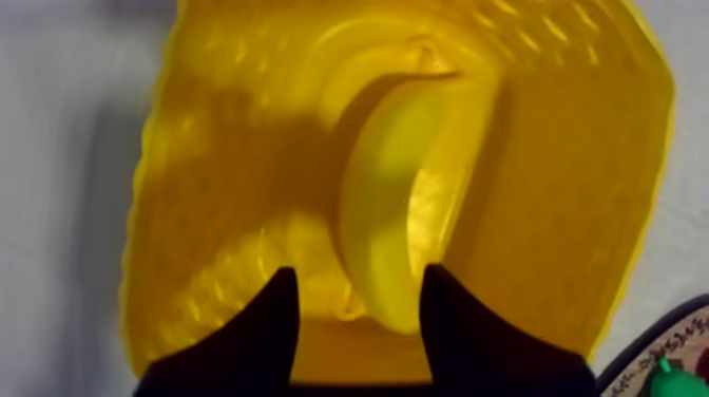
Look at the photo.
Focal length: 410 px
estimated 3D distance, the spot at pixel column 384, row 184 to the banana at column 400, row 201 ... 13 mm
estimated 3D distance, the spot at pixel column 137, row 301 to the spot at pixel column 196, row 162 ... 63 mm
estimated 3D distance, the spot at pixel column 166, row 144 to the spot at pixel column 484, row 81 ... 176 mm
estimated 3D distance, the spot at pixel column 163, row 260 to the spot at pixel column 342, row 150 ... 118 mm
the spot at pixel column 484, row 81 minus the spot at pixel column 137, row 301 depth ... 89 mm
the spot at pixel column 196, row 162 depth from viewpoint ... 164 mm
estimated depth of the banana at column 400, row 201 ... 225 mm
camera depth of the spot at pixel column 166, row 144 ... 141 mm
